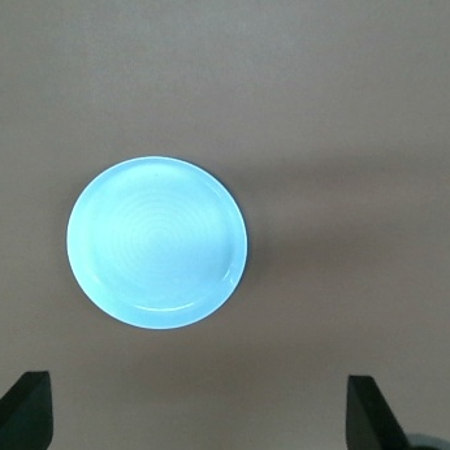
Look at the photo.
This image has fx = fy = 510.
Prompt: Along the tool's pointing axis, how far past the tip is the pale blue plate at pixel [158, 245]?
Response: 37.2 centimeters

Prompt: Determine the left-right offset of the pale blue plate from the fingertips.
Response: 7.0 centimeters to the left

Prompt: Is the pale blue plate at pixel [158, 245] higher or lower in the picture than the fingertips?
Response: higher

